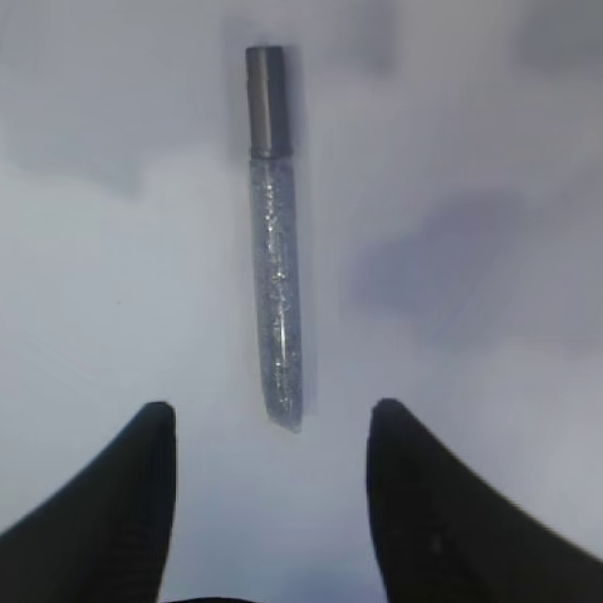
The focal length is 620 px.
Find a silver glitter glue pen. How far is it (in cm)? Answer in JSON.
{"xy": [277, 292], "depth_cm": 20.6}
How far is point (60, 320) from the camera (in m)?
0.214
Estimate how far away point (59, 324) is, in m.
0.214
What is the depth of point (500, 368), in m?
0.235
